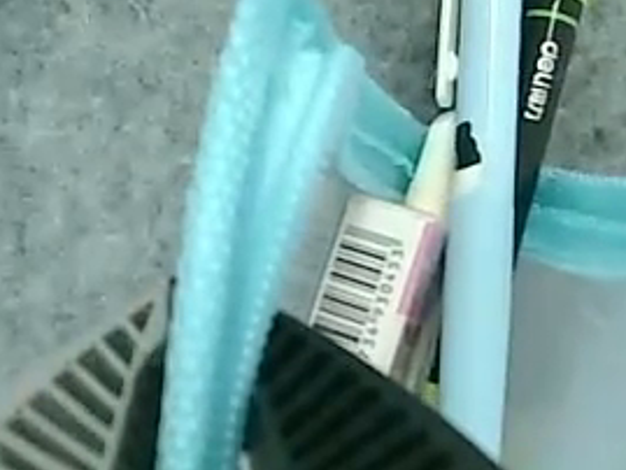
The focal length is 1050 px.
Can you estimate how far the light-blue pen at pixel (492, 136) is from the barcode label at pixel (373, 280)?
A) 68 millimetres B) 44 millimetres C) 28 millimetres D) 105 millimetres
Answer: C
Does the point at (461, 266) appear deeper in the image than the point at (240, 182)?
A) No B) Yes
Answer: B
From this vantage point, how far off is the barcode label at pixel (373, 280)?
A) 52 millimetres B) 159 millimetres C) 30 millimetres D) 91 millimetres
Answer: B
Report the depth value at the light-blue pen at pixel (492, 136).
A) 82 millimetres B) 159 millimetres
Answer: B
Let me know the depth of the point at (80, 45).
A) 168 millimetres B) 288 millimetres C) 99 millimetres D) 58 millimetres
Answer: A
